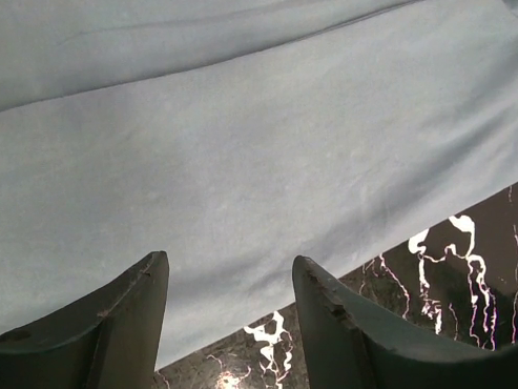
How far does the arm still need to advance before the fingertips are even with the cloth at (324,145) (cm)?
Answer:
10.0cm forward.
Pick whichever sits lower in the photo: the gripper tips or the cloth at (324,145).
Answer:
In the photo, the gripper tips appear lower than the cloth at (324,145).
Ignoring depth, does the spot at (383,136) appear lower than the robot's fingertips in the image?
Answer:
No.
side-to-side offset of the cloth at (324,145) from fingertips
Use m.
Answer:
Something like 0.052m right.
